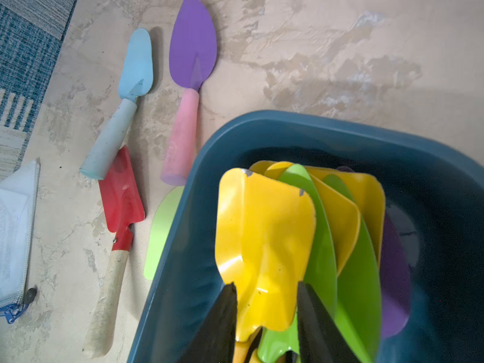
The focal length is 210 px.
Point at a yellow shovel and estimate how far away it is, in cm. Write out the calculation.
Pixel: (265, 241)
Opposite edges: (259, 327), (269, 178)
Apparent size = sqrt((269 - 259)^2 + (327 - 178)^2) = 149 px
Physical size ≈ 8.8 cm
Distance from the camera = focal length * physical size / apparent size = 210 * 8.8 / 149 = 12.4 cm
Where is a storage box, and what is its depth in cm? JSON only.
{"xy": [450, 165], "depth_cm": 8.3}
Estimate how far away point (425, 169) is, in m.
0.10
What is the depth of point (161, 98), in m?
0.27
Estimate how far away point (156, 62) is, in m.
0.29
